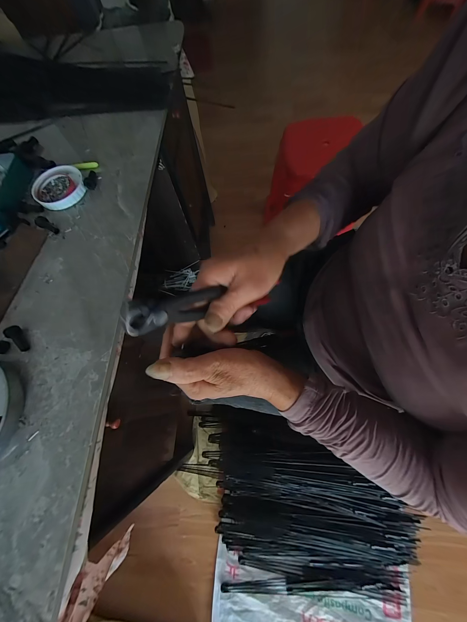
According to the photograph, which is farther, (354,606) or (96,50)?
(354,606)

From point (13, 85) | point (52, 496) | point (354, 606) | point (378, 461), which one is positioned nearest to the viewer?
point (378, 461)

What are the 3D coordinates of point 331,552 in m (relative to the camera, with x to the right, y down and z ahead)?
(0.330, 0.813, 0.758)

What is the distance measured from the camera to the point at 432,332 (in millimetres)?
183

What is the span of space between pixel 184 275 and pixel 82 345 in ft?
2.879

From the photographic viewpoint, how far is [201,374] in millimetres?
206

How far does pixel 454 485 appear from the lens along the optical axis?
191 mm

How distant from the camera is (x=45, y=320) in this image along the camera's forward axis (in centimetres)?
32.5

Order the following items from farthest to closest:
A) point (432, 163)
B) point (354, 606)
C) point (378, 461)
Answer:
point (354, 606) → point (378, 461) → point (432, 163)

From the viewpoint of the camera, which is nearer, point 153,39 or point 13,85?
point 13,85

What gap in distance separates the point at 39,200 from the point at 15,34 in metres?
0.816

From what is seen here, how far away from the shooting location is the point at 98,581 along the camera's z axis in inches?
11.88

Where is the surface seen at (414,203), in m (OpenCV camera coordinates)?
(0.150, -0.089, 0.188)

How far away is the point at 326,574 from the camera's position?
2.526ft

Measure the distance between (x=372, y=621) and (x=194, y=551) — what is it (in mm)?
622

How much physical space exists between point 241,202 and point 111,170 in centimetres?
113.9

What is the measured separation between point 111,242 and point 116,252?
0.076 feet

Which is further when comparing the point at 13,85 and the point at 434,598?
the point at 434,598

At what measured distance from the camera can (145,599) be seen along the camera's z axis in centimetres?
80.6

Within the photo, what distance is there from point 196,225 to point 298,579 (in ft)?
4.406

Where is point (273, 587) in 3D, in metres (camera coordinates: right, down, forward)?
(0.139, 0.961, 0.783)

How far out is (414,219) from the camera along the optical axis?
18.9cm

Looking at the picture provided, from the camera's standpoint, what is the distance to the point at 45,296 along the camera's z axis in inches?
13.36
